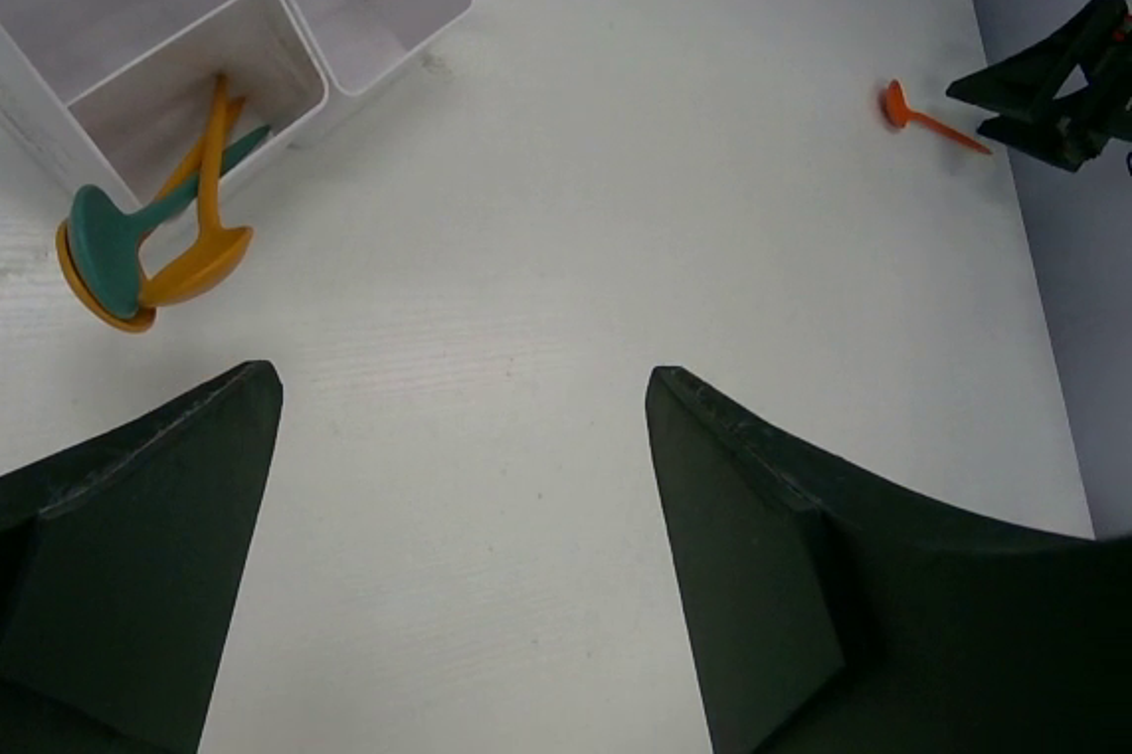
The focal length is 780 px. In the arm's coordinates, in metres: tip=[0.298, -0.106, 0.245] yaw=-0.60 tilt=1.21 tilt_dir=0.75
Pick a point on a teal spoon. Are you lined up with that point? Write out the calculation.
Teal spoon: at (105, 238)
Going straight down, the gripper lands at: (216, 445)
Gap right in the image ≈ -0.060 m
Gap up in the image ≈ 0.051 m
Image right, in the arm's axes = (cos(yaw), sin(yaw)) = (cos(-0.60), sin(-0.60)) = (0.825, -0.565)
Image up, in the arm's axes = (-sin(yaw), cos(yaw)) = (0.565, 0.825)
Move = gap right * image right + gap up * image up = -0.060 * (0.825, -0.565) + 0.051 * (0.565, 0.825) = (-0.021, 0.076) m
Goal = tip + move = (0.298, -0.106) + (-0.021, 0.076) = (0.277, -0.030) m
Length of the move = sqrt((-0.021)^2 + 0.076^2) = 0.079 m
Lined up (within 0.02 m)? 0.079 >= 0.02, so no
